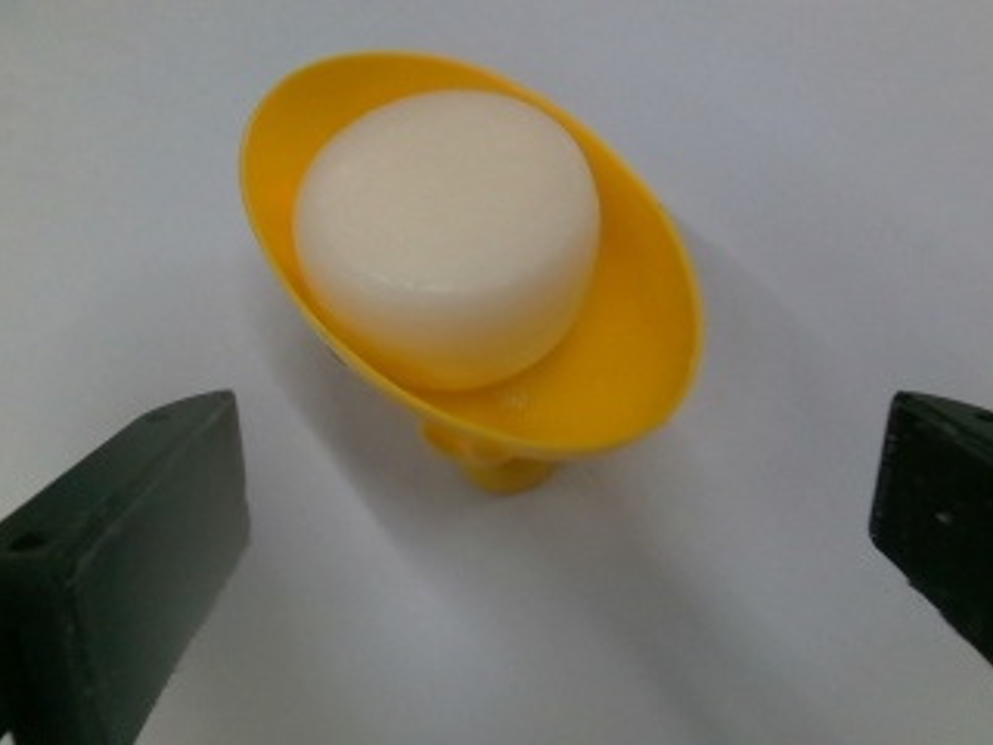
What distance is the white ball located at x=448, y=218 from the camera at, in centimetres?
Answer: 13.6 cm
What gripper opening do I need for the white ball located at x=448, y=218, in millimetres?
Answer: 63 mm
